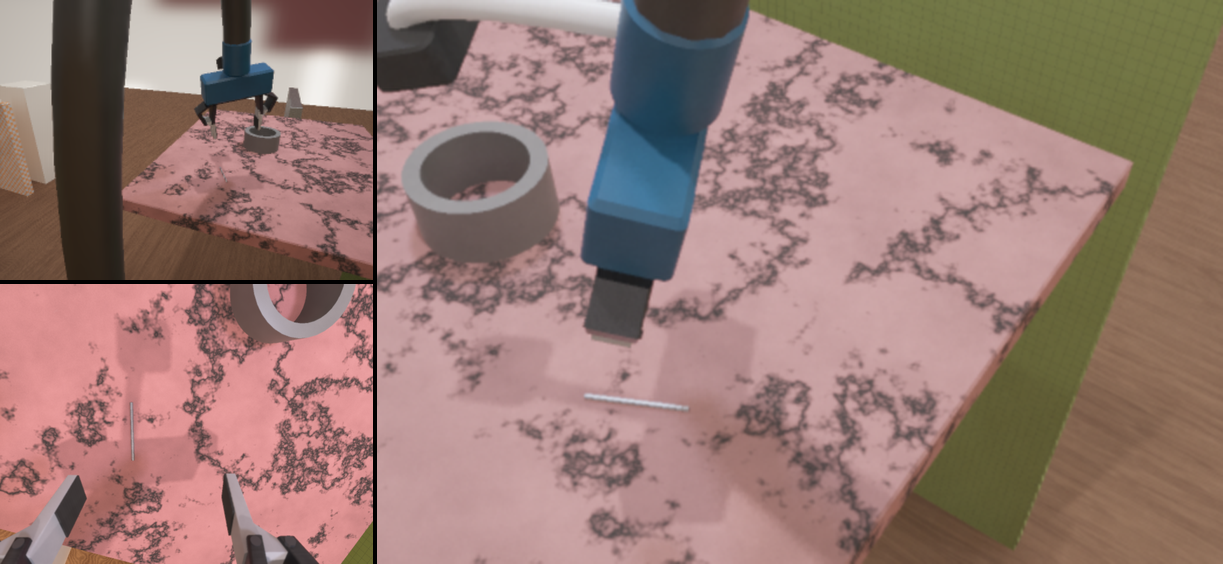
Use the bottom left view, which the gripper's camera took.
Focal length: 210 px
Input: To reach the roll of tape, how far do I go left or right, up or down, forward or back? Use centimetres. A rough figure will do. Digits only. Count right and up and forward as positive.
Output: (+10, +8, +11)
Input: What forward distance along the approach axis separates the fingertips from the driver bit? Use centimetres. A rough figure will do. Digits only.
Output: 10
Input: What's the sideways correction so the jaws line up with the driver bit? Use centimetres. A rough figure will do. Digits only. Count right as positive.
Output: -4
